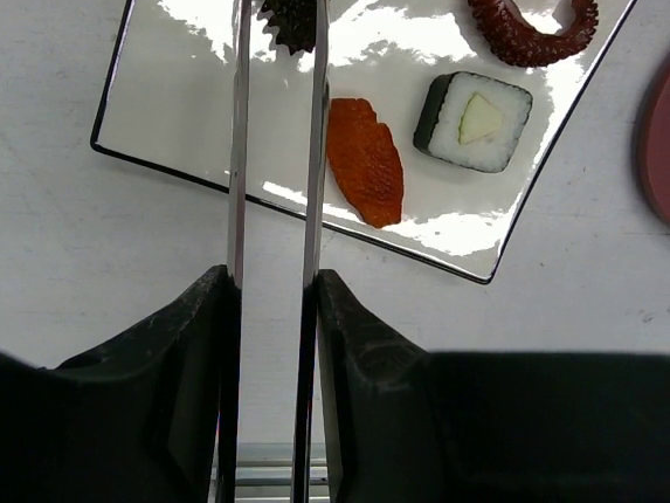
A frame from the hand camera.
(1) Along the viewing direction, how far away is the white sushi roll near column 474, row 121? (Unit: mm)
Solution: 208 mm.
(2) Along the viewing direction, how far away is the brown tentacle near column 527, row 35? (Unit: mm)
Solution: 206 mm.
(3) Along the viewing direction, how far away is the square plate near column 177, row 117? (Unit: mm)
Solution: 216 mm.
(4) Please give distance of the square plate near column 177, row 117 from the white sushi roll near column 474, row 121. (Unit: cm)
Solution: 13.7 cm.
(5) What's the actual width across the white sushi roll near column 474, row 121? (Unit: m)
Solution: 0.046 m.
